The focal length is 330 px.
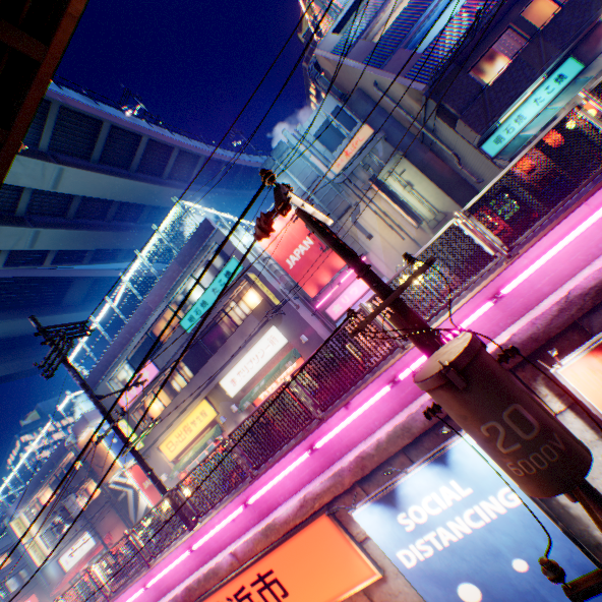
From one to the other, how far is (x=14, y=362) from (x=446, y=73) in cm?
4549

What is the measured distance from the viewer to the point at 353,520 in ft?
21.6

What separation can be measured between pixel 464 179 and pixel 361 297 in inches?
350

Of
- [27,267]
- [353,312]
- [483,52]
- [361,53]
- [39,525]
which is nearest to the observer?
[353,312]

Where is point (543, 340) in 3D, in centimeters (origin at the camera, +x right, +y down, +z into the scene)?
(382, 63, 519)

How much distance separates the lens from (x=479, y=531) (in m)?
5.24

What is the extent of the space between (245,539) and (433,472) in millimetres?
4731

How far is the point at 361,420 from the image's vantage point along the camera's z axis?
22.1 ft

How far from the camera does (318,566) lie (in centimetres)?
679

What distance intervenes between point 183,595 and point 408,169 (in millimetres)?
19414

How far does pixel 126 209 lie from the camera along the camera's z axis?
1208 inches

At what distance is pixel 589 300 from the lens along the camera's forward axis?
4.97m

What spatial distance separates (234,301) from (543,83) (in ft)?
58.8

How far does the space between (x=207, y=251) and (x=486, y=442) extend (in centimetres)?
1862

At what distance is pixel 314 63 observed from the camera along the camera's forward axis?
2322cm

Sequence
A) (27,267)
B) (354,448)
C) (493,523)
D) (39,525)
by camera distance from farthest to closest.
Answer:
(39,525) > (27,267) > (354,448) > (493,523)

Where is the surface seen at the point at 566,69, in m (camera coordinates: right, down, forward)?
(10.78, -9.35, 13.73)

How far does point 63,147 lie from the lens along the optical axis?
22.7m

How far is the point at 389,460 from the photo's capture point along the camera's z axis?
626 centimetres

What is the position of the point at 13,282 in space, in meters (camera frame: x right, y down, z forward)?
(-26.30, -1.68, 29.35)

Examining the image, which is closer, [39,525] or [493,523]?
[493,523]

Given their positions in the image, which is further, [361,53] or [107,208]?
[107,208]
